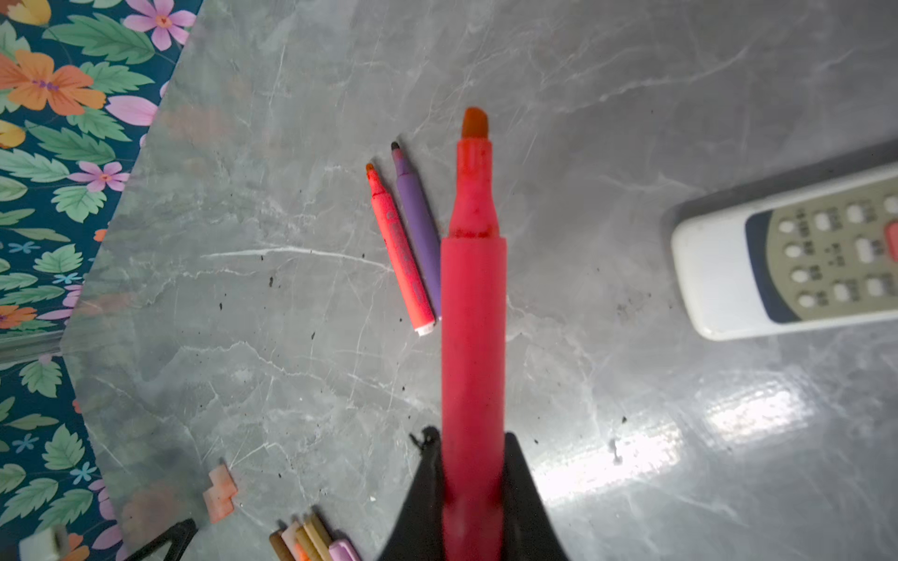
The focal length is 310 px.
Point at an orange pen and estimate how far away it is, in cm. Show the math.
Position in the image: (381, 201)
Opposite edges: (369, 163), (427, 333)
Size in pixels = sqrt((427 - 369)^2 + (333 - 163)^2) = 180 px
Actual size ≈ 12.4 cm
Distance = focal length * actual size / size in pixels = 310 * 12.4 / 180 = 21.4 cm
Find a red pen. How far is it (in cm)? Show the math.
Position in the image: (475, 252)
Opposite edges: (442, 334), (504, 334)
Size in pixels = 504 - 442 = 62 px
Actual size ≈ 1.4 cm
Distance = focal length * actual size / size in pixels = 310 * 1.4 / 62 = 7.0 cm
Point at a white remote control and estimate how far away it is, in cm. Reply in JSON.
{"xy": [787, 262], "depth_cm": 13.3}
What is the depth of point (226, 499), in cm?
37.5
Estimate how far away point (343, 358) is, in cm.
27.5
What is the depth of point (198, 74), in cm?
33.9
